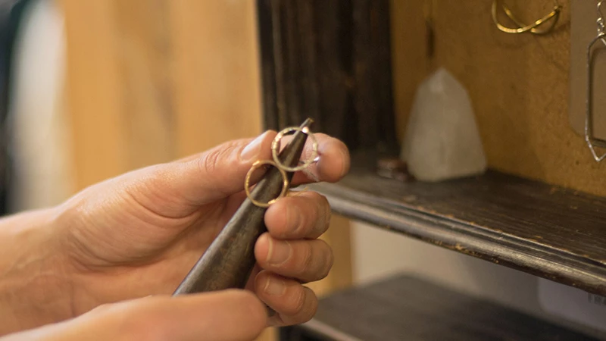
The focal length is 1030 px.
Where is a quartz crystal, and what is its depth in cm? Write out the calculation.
Location: (442, 132)
Edges: (439, 70), (445, 179)
Apparent size = √((445 − 439)² + (179 − 70)²) = 109 px
True size ≈ 5.6 cm
Depth = focal length × true size ÷ apparent size = 1030 × 5.6 ÷ 109 = 52.9 cm
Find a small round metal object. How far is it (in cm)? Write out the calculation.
Location: (248, 179)
Edges: (246, 195), (283, 170)
Apparent size = √((283 − 246)² + (195 − 170)²) = 45 px
True size ≈ 1.9 cm
Depth = focal length × true size ÷ apparent size = 1030 × 1.9 ÷ 45 = 43.5 cm
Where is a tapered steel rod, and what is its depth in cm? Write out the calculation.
Location: (242, 231)
Edges: (202, 292), (311, 120)
Apparent size = √((311 − 202)² + (292 − 120)²) = 204 px
True size ≈ 8.5 cm
Depth = focal length × true size ÷ apparent size = 1030 × 8.5 ÷ 204 = 42.9 cm
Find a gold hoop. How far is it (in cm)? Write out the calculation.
Location: (277, 147)
Edges: (271, 151), (317, 146)
Apparent size = √((317 − 271)² + (151 − 146)²) = 46 px
True size ≈ 2.0 cm
Depth = focal length × true size ÷ apparent size = 1030 × 2.0 ÷ 46 = 44.8 cm
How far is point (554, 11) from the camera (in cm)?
47.6
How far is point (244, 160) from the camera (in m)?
0.446
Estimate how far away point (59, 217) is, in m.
0.531
